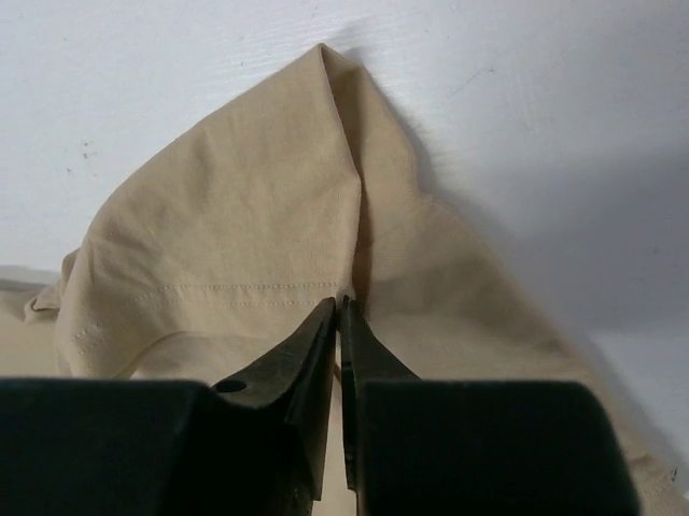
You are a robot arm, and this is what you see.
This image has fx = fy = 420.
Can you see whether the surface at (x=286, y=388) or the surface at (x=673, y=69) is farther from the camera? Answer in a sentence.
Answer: When the surface at (x=286, y=388) and the surface at (x=673, y=69) are compared by camera distance, the farther is the surface at (x=673, y=69).
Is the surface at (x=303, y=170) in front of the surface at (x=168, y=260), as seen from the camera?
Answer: Yep
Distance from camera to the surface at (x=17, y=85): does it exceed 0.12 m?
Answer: Yep
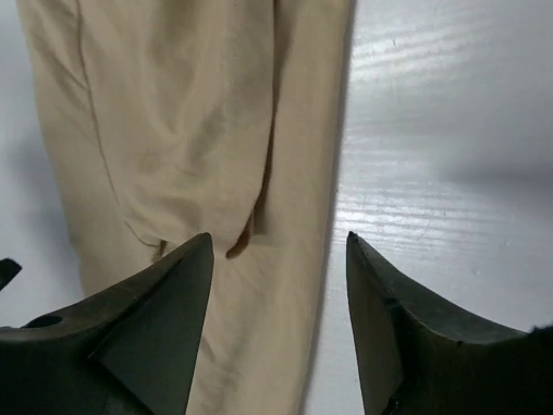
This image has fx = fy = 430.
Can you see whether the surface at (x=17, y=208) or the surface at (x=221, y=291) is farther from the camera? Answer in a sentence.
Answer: When the surface at (x=17, y=208) and the surface at (x=221, y=291) are compared by camera distance, the farther is the surface at (x=17, y=208).
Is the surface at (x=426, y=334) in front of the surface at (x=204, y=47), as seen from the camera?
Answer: Yep
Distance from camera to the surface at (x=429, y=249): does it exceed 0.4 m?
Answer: Nope
